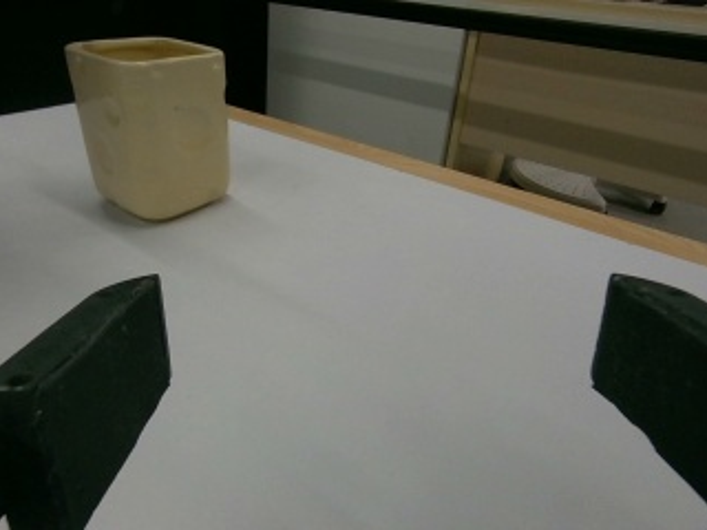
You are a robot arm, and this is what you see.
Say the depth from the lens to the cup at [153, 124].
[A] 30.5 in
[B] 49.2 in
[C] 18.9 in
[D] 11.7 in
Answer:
D
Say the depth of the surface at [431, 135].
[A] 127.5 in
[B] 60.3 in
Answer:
B
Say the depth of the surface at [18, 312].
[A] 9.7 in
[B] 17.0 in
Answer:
A
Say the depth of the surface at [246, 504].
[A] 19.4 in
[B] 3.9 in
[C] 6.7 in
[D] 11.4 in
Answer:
C
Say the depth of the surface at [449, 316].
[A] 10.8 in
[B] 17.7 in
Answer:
A
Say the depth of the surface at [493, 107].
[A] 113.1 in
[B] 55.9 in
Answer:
B
